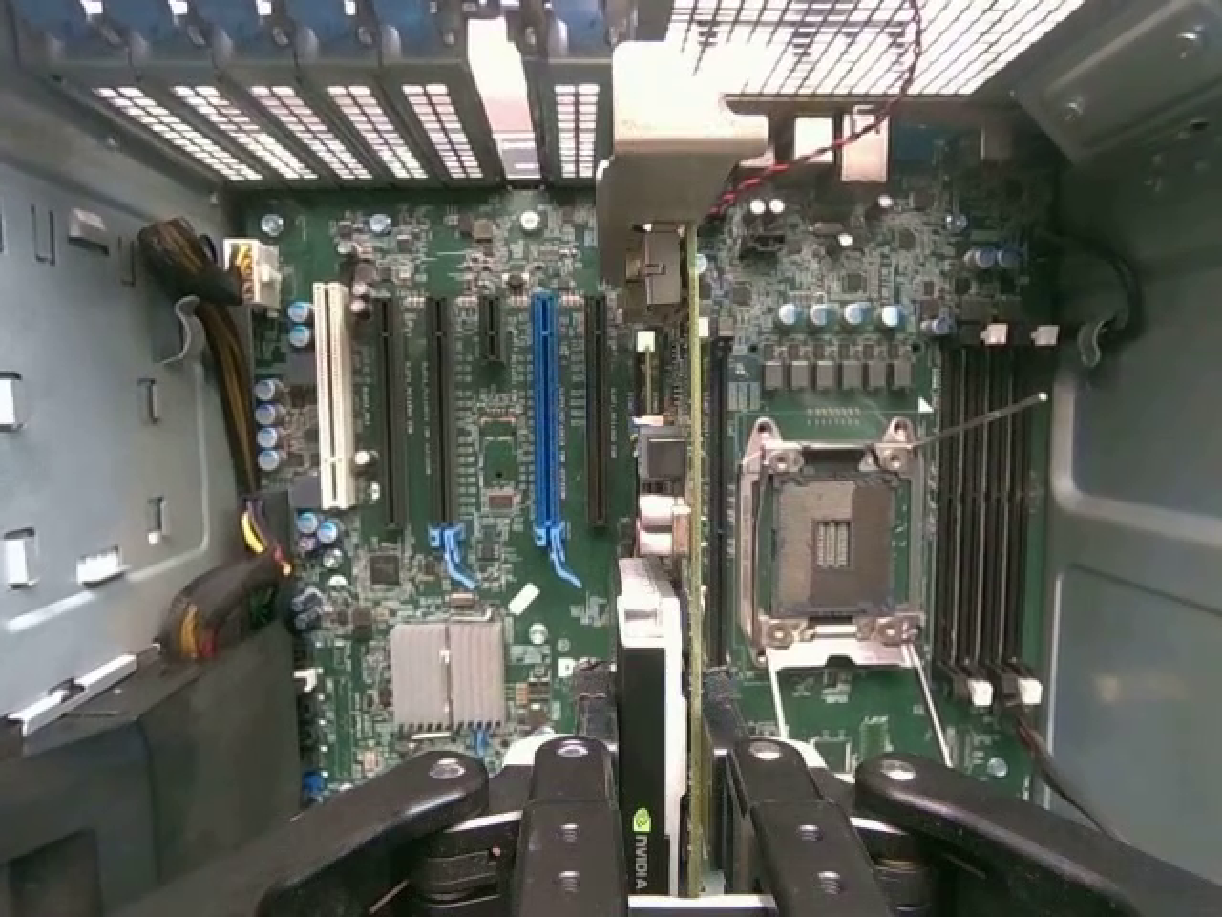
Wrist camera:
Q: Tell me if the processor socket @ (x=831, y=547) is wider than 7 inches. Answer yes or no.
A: No
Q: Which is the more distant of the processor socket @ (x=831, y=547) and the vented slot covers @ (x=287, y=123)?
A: The processor socket
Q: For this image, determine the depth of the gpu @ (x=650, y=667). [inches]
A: 4.9 inches
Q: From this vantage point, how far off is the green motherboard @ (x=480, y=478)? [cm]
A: 30.2 centimetres
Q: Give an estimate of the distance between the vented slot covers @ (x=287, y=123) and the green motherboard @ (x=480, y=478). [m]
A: 0.141 metres
